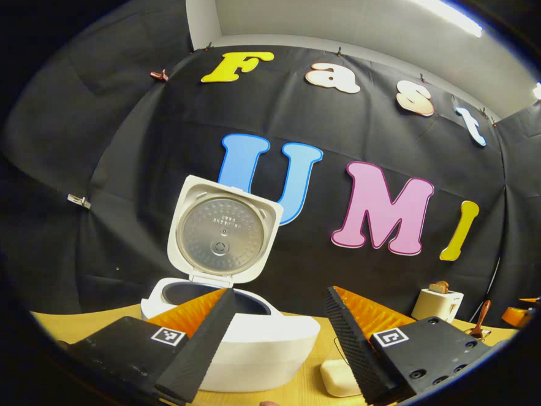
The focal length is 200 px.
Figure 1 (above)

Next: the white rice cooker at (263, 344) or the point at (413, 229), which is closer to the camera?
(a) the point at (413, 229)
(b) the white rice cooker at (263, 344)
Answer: b
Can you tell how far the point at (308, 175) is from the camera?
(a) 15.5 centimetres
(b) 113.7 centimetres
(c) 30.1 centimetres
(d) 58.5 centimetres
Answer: d
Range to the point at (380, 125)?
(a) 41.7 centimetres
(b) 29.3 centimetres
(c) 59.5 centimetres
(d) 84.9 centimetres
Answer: c
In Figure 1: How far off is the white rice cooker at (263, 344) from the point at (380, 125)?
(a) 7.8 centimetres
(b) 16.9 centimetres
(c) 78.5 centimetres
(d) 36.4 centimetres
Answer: c
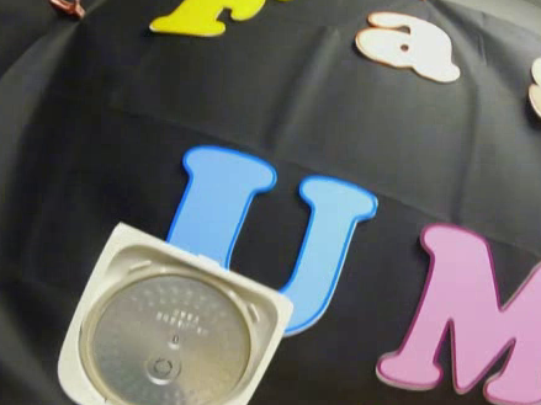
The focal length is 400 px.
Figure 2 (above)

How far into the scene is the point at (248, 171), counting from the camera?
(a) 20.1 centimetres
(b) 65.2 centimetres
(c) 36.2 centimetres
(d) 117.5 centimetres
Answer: b
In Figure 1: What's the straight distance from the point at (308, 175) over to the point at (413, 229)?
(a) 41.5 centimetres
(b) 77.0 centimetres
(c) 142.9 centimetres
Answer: a
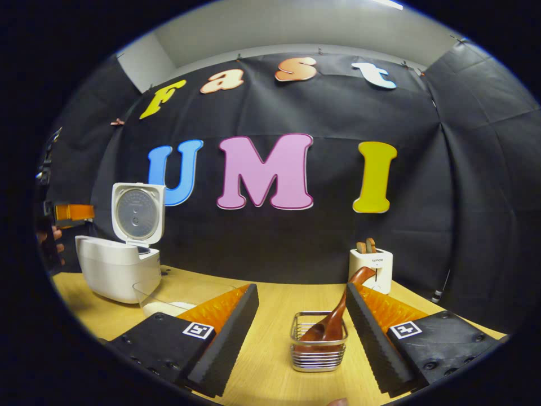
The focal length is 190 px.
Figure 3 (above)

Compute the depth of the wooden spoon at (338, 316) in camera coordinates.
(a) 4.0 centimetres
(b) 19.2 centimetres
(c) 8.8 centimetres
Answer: b
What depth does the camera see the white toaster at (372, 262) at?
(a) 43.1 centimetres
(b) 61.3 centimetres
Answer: a
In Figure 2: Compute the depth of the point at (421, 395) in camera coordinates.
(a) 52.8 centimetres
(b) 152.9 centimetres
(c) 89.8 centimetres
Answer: a
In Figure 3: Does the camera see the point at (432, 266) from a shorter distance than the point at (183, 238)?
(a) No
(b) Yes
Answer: b
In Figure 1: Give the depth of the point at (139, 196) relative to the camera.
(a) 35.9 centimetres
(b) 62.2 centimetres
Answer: b
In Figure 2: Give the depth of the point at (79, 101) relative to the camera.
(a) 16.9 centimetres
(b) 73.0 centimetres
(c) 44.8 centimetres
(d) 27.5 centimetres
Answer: b
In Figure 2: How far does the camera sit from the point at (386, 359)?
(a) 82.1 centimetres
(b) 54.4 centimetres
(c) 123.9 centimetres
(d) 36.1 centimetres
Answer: b
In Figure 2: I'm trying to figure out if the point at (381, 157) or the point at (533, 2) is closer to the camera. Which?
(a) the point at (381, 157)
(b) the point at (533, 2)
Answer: a
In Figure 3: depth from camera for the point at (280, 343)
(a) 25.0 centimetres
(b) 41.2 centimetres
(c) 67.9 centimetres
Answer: a
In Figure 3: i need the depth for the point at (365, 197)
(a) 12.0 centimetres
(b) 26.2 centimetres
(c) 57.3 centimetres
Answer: c
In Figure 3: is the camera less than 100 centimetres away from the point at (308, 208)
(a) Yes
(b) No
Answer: a
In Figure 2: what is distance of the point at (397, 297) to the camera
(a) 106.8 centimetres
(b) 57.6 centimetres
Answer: b
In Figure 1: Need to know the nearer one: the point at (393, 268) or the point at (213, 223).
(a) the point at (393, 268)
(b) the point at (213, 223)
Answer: b
